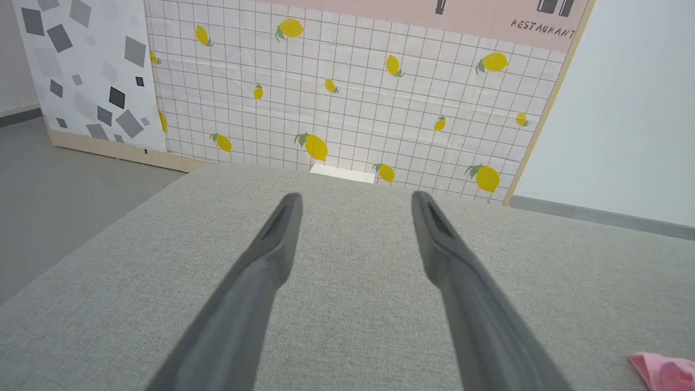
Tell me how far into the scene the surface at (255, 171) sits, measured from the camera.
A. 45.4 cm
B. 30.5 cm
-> A
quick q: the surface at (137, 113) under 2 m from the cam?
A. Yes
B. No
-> A
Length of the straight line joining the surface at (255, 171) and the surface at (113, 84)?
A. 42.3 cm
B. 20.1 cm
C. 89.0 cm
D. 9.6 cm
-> C
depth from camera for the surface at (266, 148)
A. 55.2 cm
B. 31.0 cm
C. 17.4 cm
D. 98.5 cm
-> D
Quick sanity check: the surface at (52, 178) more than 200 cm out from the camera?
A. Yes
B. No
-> B
